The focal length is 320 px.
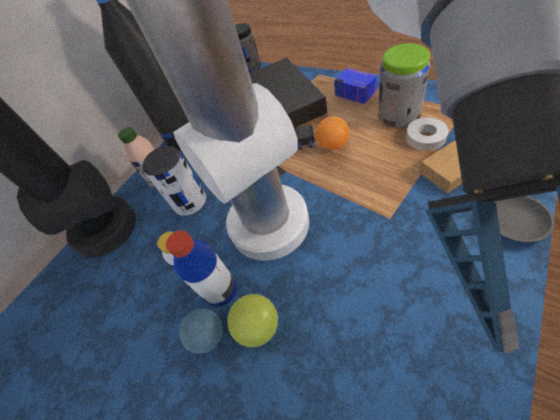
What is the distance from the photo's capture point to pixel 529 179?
170 mm

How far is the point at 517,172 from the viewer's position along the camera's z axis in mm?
163

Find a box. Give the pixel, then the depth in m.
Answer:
(355, 85), 0.673 m

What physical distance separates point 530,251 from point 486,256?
0.339 metres

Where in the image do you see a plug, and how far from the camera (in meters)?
(305, 135), 0.640 meters

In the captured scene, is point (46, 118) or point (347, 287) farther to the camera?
point (46, 118)

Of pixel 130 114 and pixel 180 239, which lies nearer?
pixel 180 239

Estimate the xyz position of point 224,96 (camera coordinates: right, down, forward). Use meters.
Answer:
(-0.054, -0.110, 0.311)

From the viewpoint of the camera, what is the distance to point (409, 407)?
368 millimetres

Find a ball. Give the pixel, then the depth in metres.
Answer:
(201,330), 0.414 metres

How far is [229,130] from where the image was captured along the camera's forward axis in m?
0.340

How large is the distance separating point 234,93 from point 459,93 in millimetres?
203

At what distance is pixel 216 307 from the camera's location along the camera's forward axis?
0.486 m

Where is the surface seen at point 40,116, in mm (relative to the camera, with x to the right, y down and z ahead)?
(-429, -167, 576)

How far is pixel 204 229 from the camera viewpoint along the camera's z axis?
578 mm

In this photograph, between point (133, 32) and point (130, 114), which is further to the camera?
point (130, 114)

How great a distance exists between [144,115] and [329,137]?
0.453 meters

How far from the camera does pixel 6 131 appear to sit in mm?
416

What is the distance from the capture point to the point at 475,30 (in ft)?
0.575

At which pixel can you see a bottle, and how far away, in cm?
(140,68), 56.7 cm

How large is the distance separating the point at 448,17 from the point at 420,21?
0.076ft
